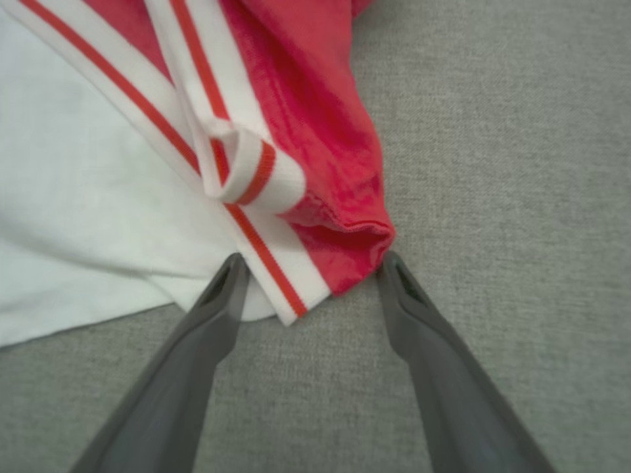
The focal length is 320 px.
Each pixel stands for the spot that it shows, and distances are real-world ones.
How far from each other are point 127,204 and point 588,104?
166 millimetres

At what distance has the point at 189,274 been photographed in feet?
0.319

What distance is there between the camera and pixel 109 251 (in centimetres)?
9.5

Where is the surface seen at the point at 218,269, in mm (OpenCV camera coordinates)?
(-30, 10, 98)

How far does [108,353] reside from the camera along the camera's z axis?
0.094 meters

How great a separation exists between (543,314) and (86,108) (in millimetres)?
147

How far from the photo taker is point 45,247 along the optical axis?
0.315ft

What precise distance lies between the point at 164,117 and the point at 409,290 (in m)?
0.085

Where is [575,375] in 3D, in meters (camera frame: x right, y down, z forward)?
(0.072, 0.038, 0.091)

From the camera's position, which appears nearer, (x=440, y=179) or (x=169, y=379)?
(x=169, y=379)

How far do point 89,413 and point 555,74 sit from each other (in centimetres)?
20.1

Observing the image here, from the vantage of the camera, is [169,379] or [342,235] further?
[342,235]

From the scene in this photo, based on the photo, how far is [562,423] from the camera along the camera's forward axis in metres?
0.088

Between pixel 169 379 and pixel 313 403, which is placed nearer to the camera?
pixel 169 379

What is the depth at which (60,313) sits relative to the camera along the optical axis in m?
0.096

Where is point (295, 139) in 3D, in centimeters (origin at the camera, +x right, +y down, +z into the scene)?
(-0.5, -2.4, 8.1)

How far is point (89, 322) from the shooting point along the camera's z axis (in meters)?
0.096

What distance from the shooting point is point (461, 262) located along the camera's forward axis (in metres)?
0.101

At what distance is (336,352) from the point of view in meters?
0.093

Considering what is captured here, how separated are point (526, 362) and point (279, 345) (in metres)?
0.069

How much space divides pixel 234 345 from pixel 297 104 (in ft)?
0.230
